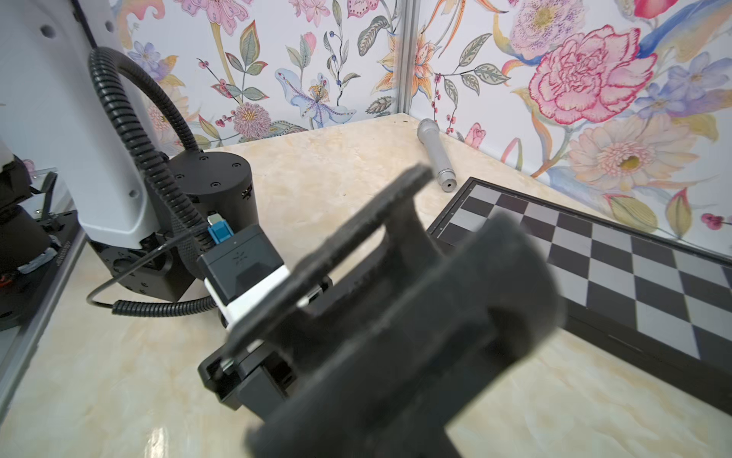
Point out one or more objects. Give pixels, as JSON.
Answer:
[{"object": "black clip", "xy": [436, 337]}]

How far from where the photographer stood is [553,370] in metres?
0.234

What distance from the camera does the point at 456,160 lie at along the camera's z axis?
0.529 m

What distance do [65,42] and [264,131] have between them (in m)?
0.545

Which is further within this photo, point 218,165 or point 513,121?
point 513,121

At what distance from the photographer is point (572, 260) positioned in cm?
27.4

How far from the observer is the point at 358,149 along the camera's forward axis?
572 mm

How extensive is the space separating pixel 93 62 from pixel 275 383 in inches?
7.38

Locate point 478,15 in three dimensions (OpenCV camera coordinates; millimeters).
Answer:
(243, -381, 514)

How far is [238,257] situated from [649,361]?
1.109ft

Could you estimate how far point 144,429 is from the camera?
8.01 inches

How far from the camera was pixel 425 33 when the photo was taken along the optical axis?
648 millimetres

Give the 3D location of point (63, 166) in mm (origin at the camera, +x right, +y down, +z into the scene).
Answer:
(-183, -31, 159)

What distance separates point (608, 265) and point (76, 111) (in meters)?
0.460

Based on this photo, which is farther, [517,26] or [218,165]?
[517,26]

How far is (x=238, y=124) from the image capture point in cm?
63.3

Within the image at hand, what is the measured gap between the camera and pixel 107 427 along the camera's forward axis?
0.673 ft

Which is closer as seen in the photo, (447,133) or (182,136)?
(182,136)
